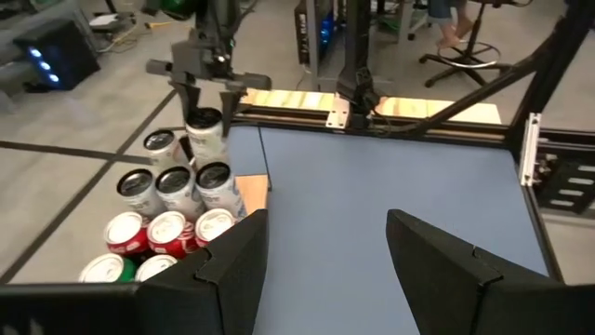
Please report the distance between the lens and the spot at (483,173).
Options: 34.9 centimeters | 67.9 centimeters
67.9 centimeters
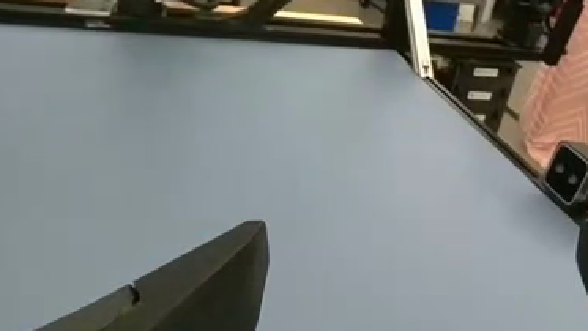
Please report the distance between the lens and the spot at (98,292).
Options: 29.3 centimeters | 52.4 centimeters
29.3 centimeters
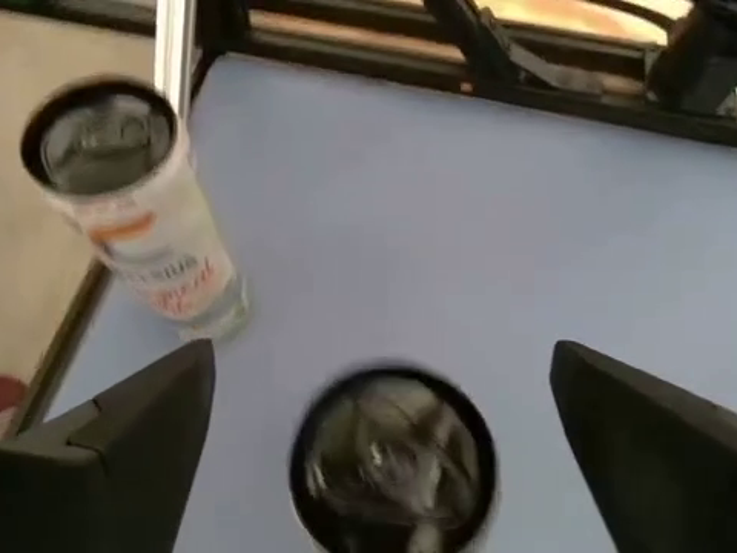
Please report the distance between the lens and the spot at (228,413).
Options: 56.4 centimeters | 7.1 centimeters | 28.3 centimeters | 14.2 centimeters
28.3 centimeters
